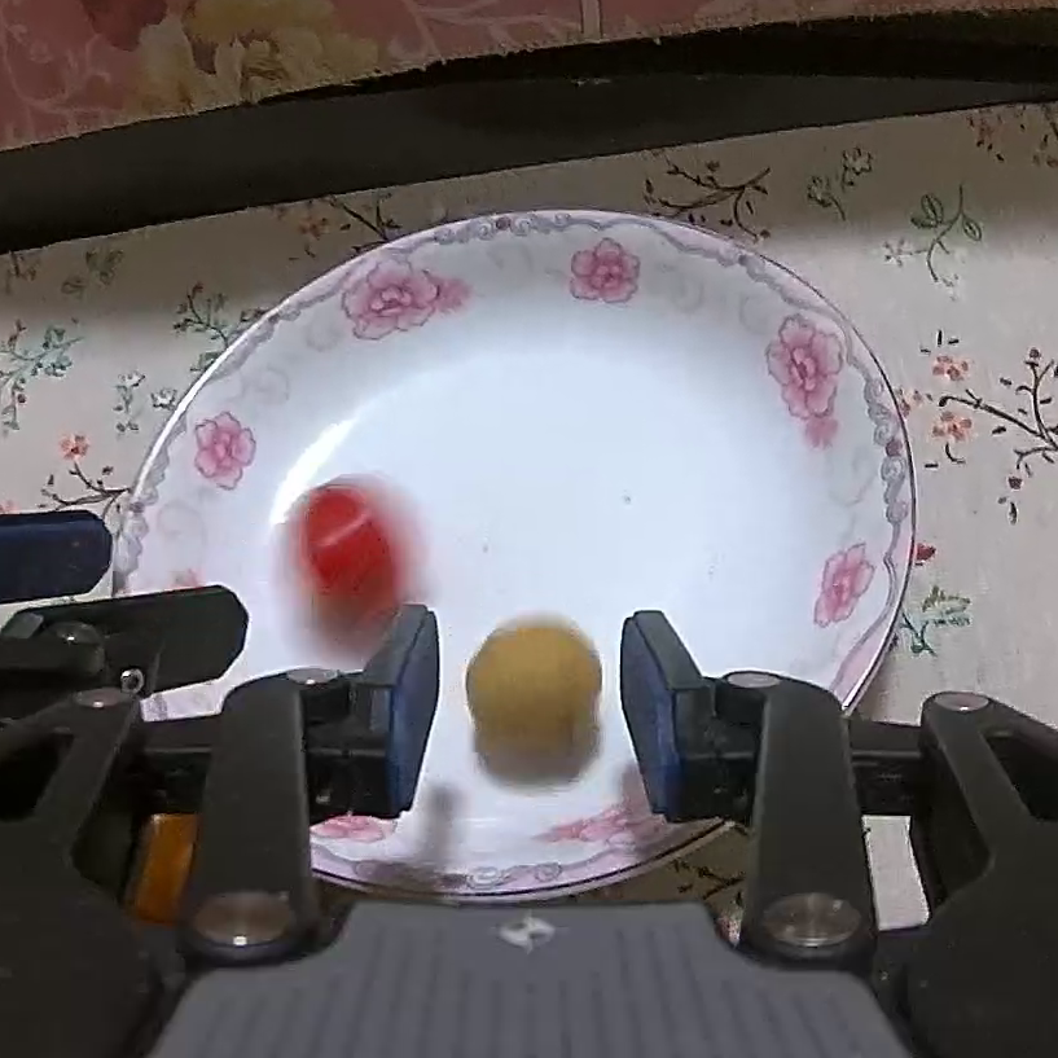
If you measured the cherry tomato with a tape, what would you get along its longest side? Answer in cm. No need to be exact. Write numbers in words.
Three centimetres
Give me the width of the cherry tomato, please. Answer in cm. No need to be exact. Write numbers in words.
Two centimetres
i need the depth for the cherry tomato
Answer in cm. No need to be exact. Write numbers in words.
Twenty centimetres
